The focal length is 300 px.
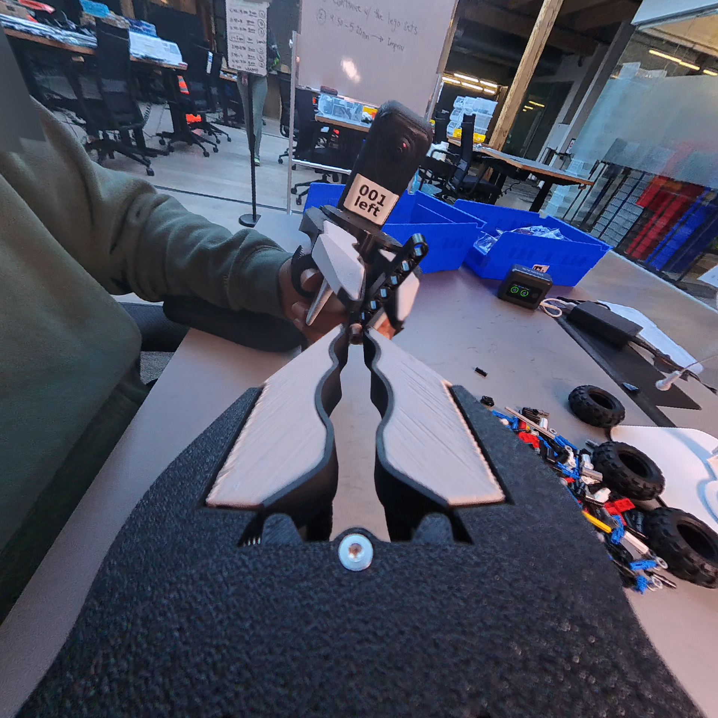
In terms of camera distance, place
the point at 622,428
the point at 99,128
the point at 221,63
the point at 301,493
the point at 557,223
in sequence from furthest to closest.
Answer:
the point at 221,63, the point at 99,128, the point at 557,223, the point at 622,428, the point at 301,493

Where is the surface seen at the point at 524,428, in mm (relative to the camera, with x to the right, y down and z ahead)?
(177, 74, 323)

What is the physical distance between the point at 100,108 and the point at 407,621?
12.837 feet

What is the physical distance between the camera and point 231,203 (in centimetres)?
273.2

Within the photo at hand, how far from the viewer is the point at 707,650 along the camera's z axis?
0.669 ft

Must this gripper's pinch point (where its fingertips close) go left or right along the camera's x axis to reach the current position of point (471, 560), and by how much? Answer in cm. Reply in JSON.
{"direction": "right", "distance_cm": 1.9}

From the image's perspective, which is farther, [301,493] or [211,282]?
[211,282]

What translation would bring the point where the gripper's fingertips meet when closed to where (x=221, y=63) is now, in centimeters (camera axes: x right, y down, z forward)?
(-182.8, -391.2, 385.3)

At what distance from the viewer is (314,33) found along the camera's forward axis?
1793 mm

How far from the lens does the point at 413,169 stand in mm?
234

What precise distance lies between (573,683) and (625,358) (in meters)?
0.614

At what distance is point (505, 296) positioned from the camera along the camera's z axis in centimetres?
57.1

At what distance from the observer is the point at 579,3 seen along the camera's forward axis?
482.4 centimetres

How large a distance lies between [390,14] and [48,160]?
2.436 m

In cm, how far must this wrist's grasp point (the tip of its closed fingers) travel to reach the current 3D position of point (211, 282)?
25.2

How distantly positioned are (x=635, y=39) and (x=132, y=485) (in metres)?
7.174

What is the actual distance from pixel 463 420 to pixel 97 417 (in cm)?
27.0

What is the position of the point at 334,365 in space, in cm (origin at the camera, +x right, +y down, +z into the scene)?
(-0.9, 0.2, 10.6)

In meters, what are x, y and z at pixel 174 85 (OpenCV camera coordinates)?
(-2.137, -3.164, 3.489)

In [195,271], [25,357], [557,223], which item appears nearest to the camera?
[25,357]

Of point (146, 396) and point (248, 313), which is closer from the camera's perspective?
point (146, 396)

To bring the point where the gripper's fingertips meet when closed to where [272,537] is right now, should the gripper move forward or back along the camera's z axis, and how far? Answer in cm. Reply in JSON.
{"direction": "back", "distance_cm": 9.6}

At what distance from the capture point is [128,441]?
0.237 m

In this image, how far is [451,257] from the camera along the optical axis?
2.008ft

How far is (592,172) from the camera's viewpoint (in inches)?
183.98

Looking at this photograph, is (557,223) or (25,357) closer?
(25,357)

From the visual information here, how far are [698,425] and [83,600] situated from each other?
2.105 feet
